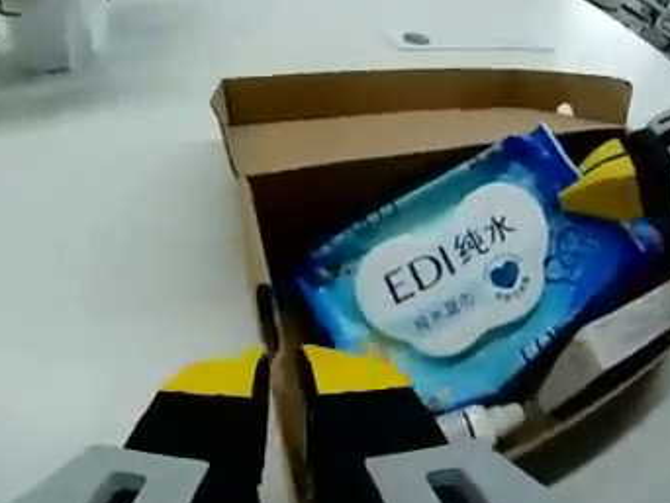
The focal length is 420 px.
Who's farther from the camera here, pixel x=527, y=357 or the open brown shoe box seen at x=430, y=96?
The open brown shoe box seen at x=430, y=96

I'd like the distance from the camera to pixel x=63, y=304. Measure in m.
~0.232 m

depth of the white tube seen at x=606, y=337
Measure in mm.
~179 mm

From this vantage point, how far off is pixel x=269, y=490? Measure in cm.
~18.8 cm

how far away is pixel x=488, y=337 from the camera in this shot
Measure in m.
~0.189 m

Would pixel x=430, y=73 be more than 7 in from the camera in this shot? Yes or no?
Yes

